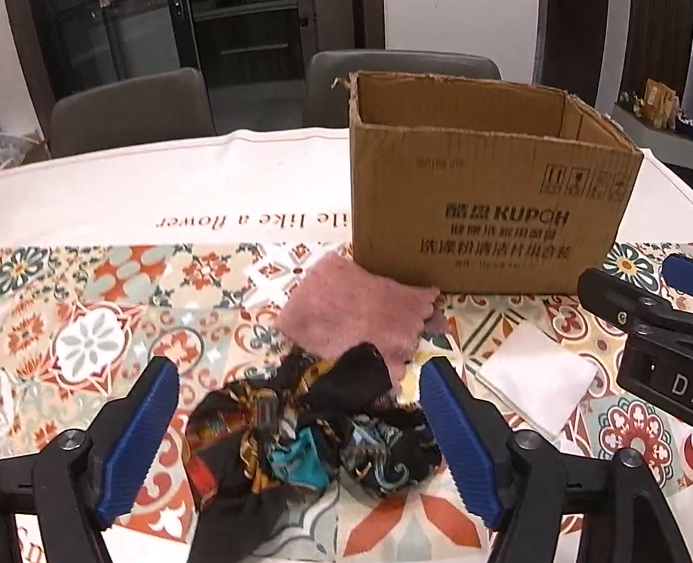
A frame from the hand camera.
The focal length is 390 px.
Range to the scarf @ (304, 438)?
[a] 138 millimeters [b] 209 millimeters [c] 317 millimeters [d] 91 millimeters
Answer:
b
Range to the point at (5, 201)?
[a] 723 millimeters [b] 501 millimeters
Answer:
b
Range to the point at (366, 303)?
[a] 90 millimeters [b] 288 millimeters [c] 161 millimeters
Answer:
b
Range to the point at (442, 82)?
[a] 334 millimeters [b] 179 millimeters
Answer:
a
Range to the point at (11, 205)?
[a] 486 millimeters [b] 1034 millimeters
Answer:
a
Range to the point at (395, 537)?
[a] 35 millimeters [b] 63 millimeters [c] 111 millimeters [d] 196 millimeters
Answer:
d
